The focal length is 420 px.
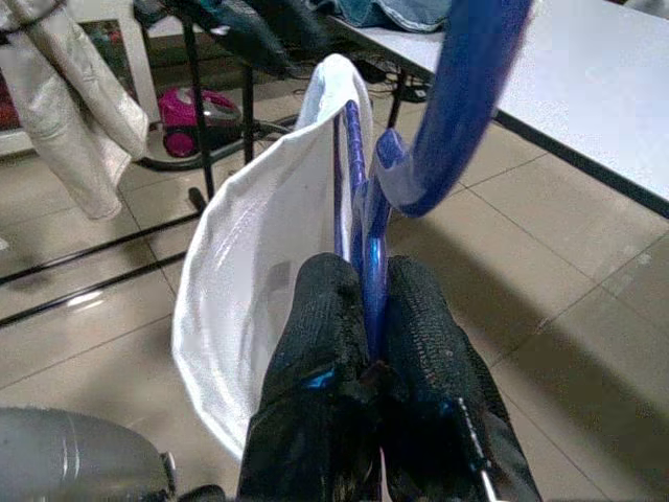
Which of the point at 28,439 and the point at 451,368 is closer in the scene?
the point at 451,368

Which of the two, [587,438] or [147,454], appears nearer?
[147,454]

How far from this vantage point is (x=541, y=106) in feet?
1.697

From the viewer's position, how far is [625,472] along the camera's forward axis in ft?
3.026

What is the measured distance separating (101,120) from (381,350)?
1.039 m

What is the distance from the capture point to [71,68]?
2.613 ft

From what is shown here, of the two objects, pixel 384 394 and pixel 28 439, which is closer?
pixel 384 394

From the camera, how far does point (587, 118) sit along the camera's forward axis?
0.505 metres

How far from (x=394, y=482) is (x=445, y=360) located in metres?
0.021

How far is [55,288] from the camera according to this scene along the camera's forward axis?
3.843ft

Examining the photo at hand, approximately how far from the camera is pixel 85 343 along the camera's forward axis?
3.439ft

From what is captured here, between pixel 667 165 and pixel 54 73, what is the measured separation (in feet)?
3.210

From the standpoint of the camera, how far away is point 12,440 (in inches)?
14.10

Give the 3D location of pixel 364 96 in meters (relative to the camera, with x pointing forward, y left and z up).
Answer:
(0.167, -0.011, 0.061)

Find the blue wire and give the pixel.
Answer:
(361, 209)

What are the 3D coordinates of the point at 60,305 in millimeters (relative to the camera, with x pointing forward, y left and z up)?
(1128, 746, -152)

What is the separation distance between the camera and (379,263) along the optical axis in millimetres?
80

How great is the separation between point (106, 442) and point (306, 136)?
46.1cm
